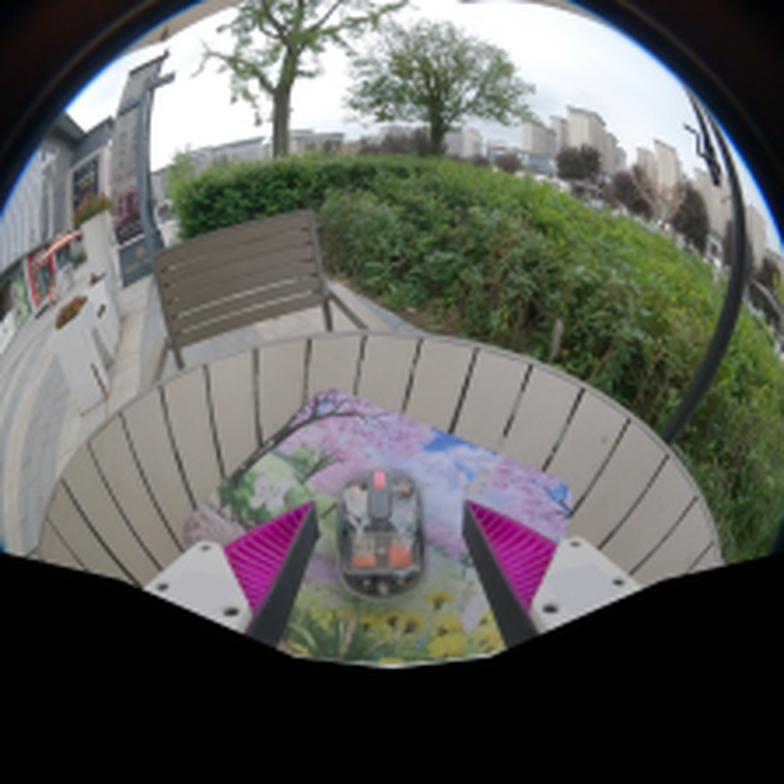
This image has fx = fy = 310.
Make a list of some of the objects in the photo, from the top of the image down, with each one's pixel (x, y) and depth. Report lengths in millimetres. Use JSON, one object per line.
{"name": "brown slatted chair", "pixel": [232, 278], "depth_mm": 720}
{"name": "floral mouse pad", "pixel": [337, 435], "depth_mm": 275}

